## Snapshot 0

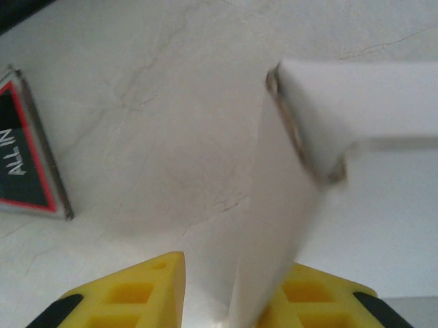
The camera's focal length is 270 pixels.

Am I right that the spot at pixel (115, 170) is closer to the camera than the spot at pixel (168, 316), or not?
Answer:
No.
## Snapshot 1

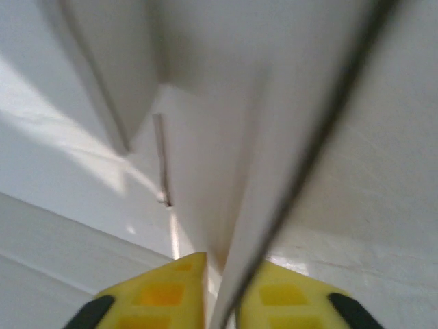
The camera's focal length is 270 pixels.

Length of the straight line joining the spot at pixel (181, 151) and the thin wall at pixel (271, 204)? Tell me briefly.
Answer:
1.7 inches or so.
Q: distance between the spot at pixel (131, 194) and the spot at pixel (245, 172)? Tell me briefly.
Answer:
I get 2.2 inches.
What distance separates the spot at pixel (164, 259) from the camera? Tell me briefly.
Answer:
About 5.1 inches.
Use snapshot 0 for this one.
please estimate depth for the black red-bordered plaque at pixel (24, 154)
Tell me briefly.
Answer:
4.4 inches from the camera.
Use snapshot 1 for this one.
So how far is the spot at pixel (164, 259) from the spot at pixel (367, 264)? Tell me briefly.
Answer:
Somewhere around 3.5 inches.
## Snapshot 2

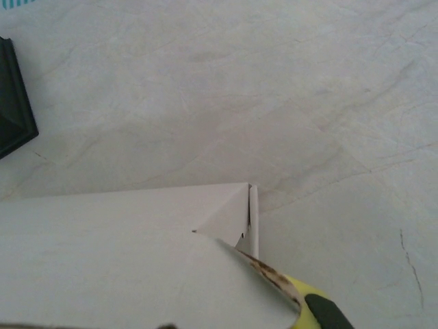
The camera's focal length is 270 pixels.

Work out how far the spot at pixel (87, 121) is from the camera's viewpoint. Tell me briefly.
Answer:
It's 10.6 inches away.
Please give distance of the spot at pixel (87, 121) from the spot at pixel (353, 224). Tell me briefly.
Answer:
About 10.0 inches apart.
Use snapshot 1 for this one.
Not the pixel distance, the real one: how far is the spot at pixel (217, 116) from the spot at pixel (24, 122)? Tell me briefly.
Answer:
Somewhere around 4.0 inches.
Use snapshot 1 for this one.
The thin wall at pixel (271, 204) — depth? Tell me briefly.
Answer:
4.3 inches, roughly.
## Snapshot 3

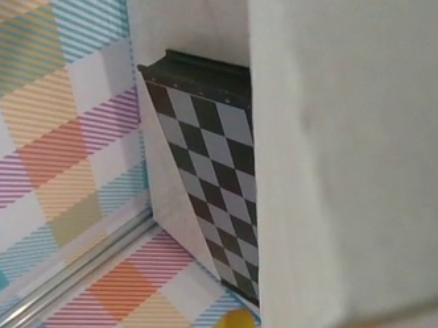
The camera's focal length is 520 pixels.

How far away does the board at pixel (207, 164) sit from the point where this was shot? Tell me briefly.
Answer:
Its depth is about 23.0 inches.
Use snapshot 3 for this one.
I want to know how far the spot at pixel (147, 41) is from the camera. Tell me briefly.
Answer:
Somewhere near 24.4 inches.
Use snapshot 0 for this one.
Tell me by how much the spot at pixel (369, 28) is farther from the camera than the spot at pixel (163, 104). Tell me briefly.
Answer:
By about 0.8 inches.
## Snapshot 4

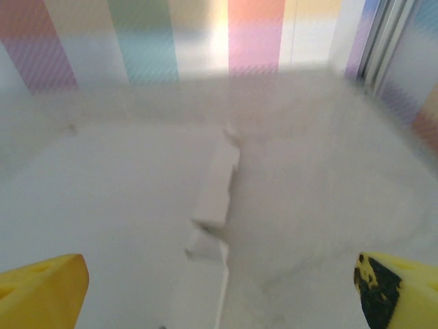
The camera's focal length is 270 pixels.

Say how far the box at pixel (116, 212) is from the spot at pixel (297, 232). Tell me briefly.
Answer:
About 6.8 inches.
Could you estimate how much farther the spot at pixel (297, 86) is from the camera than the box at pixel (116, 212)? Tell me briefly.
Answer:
6.5 inches farther.
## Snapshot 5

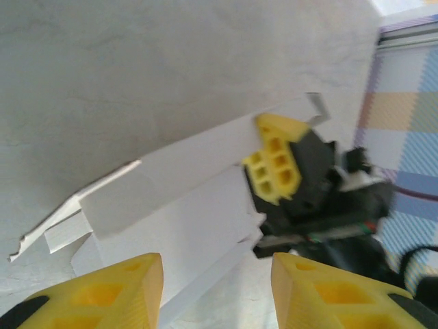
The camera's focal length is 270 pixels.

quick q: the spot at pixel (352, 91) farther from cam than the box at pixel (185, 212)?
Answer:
Yes.
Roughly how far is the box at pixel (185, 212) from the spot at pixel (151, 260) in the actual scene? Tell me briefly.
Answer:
I get 10.2 inches.
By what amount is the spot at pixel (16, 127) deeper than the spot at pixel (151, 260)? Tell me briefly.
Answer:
My estimate is 5.3 inches.
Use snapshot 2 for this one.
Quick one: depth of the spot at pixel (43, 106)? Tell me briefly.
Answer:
Looks like 11.5 inches.
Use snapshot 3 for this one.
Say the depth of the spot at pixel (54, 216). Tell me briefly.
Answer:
The depth is 31.8 inches.
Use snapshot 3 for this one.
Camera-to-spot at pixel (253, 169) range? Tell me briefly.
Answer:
The camera is 20.3 inches from the spot at pixel (253, 169).
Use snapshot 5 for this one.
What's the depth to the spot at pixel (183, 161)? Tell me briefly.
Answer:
Its depth is about 5.8 inches.
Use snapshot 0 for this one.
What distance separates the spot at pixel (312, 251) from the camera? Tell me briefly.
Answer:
It's 5.6 inches away.
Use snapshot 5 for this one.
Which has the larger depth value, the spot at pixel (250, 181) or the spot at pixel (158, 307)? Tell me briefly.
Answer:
Farther: the spot at pixel (250, 181)
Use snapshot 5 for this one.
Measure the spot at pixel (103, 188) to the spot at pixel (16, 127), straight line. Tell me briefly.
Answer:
Roughly 5.9 inches in a straight line.
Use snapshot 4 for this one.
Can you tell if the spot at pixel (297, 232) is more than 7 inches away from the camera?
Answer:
Yes.
